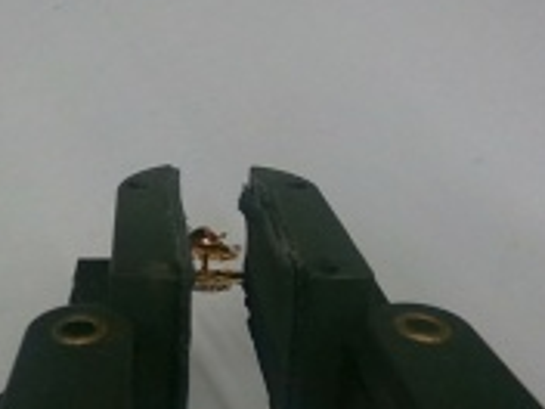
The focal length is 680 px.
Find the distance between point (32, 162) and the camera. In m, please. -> 0.156 m
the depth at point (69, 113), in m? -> 0.165 m
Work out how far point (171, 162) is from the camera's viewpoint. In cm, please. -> 15.8 cm
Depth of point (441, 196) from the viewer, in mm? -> 156 mm
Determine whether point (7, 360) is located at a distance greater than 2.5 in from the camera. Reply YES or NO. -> YES
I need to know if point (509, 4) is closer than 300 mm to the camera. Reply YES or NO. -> YES
